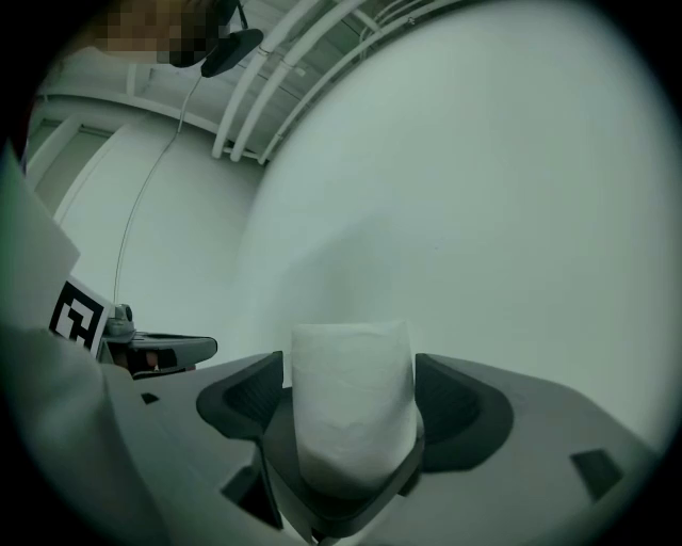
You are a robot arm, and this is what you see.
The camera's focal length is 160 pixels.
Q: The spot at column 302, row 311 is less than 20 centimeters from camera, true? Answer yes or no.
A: no
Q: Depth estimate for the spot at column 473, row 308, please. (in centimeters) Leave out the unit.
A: 9.6
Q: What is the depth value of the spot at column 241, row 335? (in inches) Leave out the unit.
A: 21.7
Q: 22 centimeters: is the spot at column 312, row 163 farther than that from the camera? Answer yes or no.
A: yes
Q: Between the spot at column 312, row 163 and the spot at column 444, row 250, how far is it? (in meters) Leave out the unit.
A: 0.425
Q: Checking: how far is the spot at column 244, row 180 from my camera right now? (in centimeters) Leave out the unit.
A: 133.0
